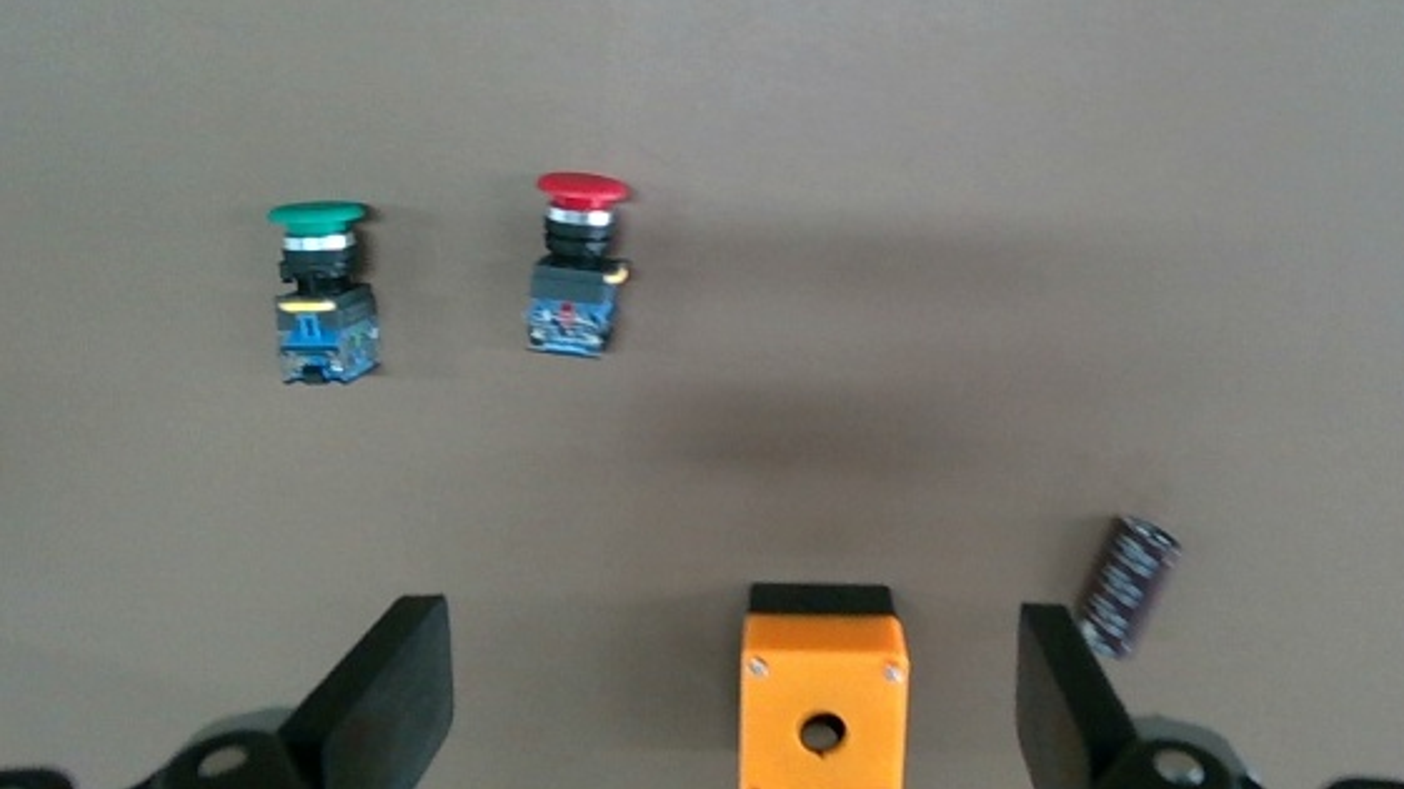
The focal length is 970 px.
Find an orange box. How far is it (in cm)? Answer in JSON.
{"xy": [827, 670], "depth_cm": 42.2}
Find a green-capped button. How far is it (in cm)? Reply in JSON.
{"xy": [319, 219], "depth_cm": 41.1}
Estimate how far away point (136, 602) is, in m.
0.48
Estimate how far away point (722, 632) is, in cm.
48.6
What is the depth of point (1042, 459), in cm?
47.3
